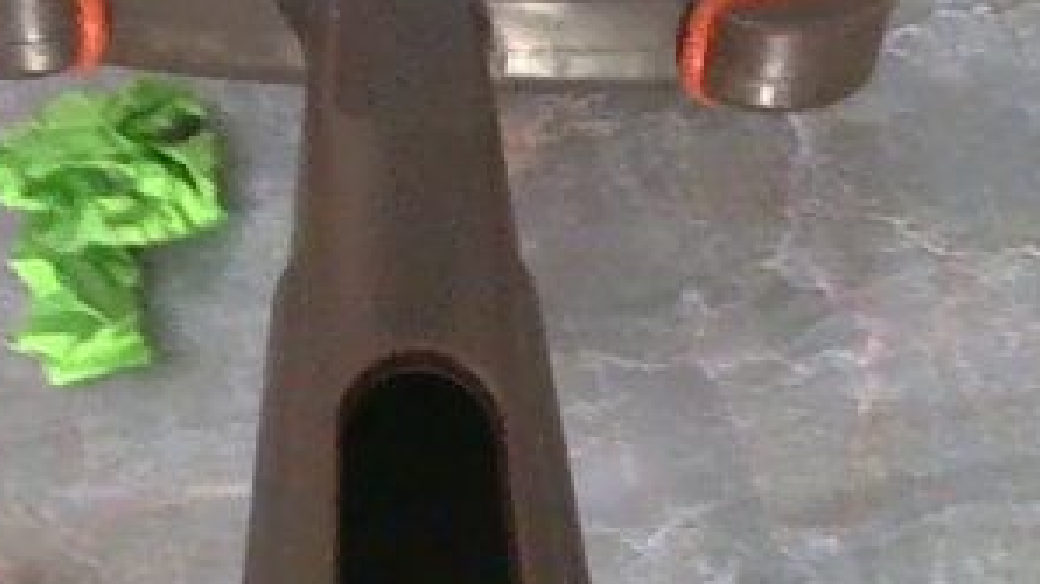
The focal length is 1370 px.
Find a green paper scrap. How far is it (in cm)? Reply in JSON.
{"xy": [106, 173], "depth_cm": 28.9}
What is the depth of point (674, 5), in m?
0.157
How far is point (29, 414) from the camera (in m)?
0.306
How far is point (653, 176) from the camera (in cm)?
28.1
